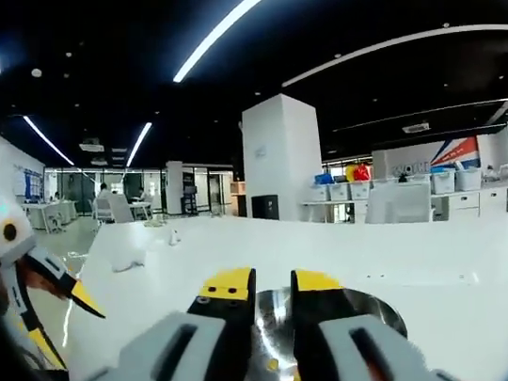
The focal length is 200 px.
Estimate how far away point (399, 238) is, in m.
0.617
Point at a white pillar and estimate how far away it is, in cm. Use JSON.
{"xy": [280, 139], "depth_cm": 314.4}
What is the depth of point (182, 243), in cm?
80.0
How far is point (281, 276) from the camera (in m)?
0.468
